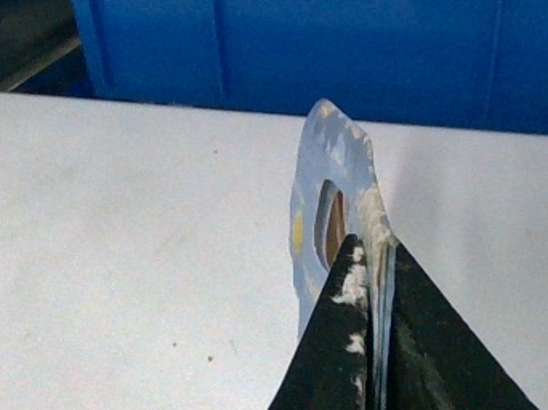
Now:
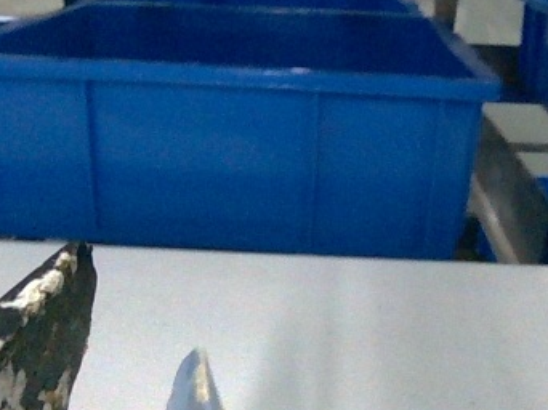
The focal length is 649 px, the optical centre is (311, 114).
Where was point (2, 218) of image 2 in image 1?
[120, 79]
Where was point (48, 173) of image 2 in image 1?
[167, 26]
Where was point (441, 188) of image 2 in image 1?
out of view
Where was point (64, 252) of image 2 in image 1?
on the gripper
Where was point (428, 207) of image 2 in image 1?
out of view
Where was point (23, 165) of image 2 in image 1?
[138, 16]
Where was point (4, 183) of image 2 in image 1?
[119, 38]
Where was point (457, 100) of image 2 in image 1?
out of view
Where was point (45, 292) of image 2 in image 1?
on the gripper
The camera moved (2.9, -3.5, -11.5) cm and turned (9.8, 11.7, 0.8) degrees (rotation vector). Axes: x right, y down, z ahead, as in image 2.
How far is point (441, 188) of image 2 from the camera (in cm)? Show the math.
In image 1: out of view, so can't triangulate
Depth ≈ 53.7 cm
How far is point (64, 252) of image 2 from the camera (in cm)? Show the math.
In image 1: it moves with the camera, so can't triangulate
Depth ≈ 9.3 cm
